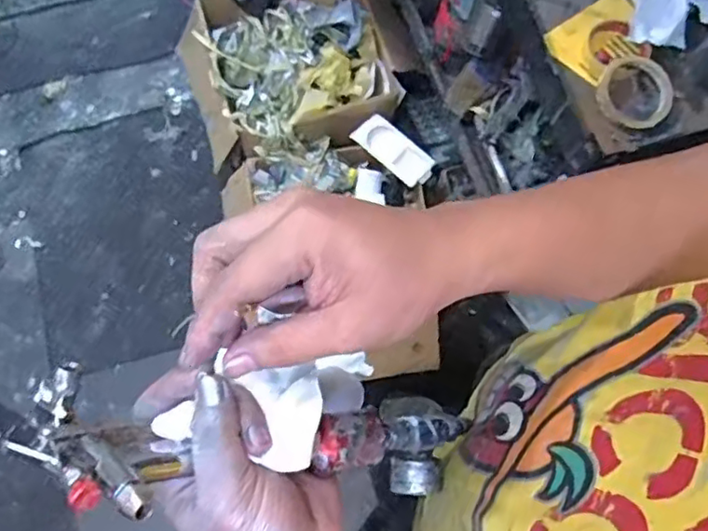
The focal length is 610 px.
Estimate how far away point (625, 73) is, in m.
0.752
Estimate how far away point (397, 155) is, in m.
1.243
